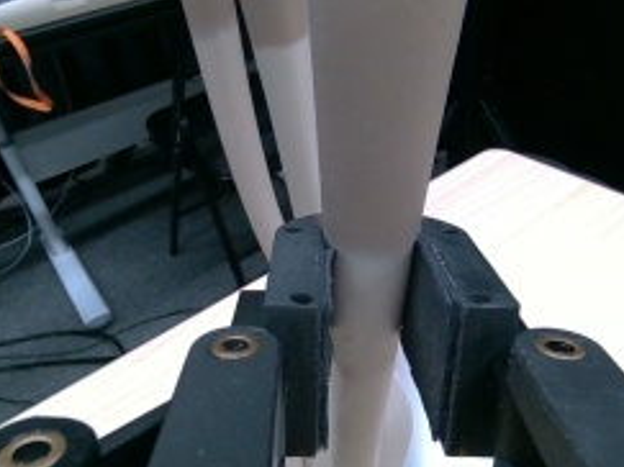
What's the depth of the spot at [80, 142] in this frame?
=> 1.62 metres
Distance from camera: which is greater, the spot at [224, 383] or the spot at [476, 85]?
=> the spot at [476, 85]
In terms of distance to the camera, which is greater: the spot at [16, 393] or the spot at [229, 19]?
=> the spot at [16, 393]
Range to the spot at [114, 339]?
=> 1.42 metres
Tell me the distance from the viewpoint to the spot at [155, 186].
=> 2.02 metres
Estimate the true distance between the spot at [80, 142] and the spot at [155, 186].
=> 0.43 metres
The spot at [229, 19] to the spot at [114, 339], how far?
=> 1.39 metres
